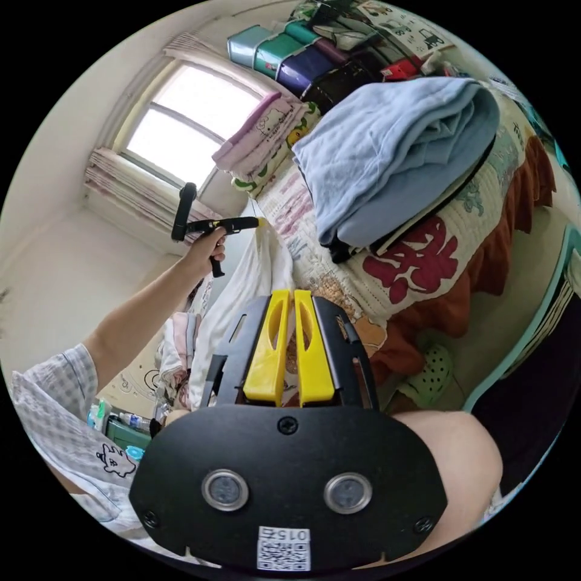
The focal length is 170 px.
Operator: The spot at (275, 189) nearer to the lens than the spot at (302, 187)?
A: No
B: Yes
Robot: A
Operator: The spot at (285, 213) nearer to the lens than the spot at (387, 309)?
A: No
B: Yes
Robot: A
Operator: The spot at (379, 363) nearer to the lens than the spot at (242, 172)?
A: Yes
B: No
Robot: A
